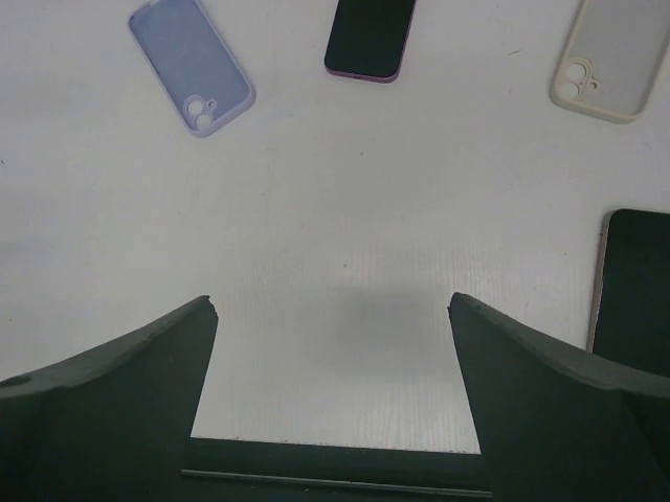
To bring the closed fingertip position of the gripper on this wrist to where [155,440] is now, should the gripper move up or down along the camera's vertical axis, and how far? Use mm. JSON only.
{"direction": "down", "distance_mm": 28}

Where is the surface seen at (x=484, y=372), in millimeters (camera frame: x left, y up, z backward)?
(-43, -33, -117)

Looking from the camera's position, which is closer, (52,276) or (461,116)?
(461,116)

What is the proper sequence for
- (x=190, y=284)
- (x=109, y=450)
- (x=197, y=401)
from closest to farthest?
(x=109, y=450), (x=197, y=401), (x=190, y=284)

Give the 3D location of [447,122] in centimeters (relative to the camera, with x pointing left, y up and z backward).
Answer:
(-9.9, 11.9, -36.1)

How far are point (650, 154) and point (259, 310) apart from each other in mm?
358

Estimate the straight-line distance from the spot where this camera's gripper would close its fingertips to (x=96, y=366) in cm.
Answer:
8.1

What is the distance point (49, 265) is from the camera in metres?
0.41

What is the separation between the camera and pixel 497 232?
0.35 m

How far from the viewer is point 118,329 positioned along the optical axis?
39.4 cm

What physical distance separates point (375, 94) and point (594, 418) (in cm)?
35.3

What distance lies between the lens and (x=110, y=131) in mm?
414

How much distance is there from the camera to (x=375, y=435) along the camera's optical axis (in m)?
0.35

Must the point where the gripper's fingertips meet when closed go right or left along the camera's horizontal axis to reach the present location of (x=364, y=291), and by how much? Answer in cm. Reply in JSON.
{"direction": "right", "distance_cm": 2.7}

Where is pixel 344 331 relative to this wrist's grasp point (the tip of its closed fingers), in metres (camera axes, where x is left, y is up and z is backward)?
(-0.009, -0.048, -0.210)

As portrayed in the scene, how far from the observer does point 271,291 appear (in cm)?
37.3

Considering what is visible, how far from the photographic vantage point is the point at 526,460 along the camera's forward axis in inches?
3.62

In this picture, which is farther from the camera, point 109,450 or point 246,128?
point 246,128

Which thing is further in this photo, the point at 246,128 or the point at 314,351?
the point at 246,128

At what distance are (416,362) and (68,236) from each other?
363 mm

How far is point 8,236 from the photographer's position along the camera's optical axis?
422mm

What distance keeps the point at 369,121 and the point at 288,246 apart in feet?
0.45

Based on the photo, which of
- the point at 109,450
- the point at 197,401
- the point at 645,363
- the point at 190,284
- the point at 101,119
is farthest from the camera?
the point at 101,119

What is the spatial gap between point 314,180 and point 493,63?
0.623ft

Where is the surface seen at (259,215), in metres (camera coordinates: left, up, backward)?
(0.072, 0.038, -0.381)

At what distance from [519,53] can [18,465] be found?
41.9 centimetres

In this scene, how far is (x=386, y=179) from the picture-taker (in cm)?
36.6
